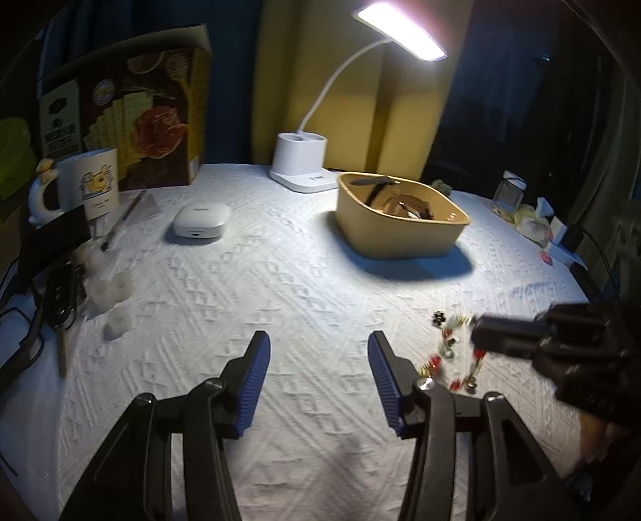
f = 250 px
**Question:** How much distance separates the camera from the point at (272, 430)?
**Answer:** Roughly 4.6 in from the viewpoint.

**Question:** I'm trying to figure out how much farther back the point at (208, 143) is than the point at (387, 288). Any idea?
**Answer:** Depth difference is 6.4 in.

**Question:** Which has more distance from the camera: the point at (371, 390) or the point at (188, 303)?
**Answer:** The point at (188, 303) sits farther back.

